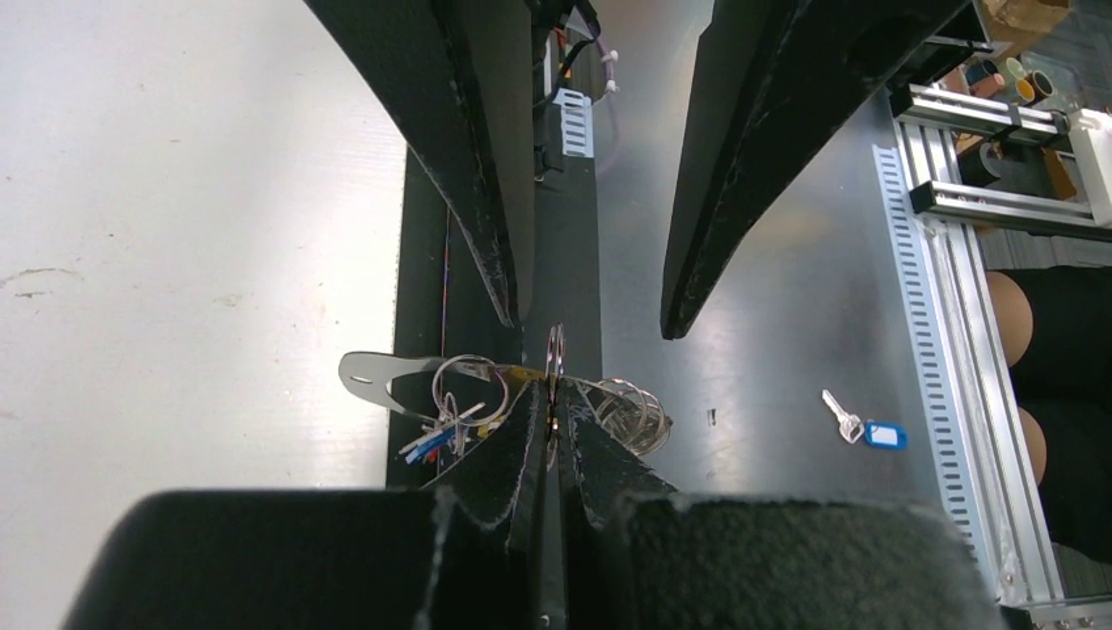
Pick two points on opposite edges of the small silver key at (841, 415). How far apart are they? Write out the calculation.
Physical size ≈ 5.6 cm
Endpoints: (823, 390), (859, 439)
Size in pixels = √((859 - 823)² + (439 - 390)²) = 61 px
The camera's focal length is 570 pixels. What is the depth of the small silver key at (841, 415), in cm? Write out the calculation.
Distance = focal length · physical size / size in pixels = 570 · 5.6 / 61 = 52.3 cm
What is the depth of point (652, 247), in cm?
51.6
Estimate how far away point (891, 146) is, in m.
0.644
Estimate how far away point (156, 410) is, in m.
0.371
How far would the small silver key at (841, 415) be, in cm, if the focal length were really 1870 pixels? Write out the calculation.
Distance = focal length · physical size / size in pixels = 1870 · 5.6 / 61 = 171.7 cm
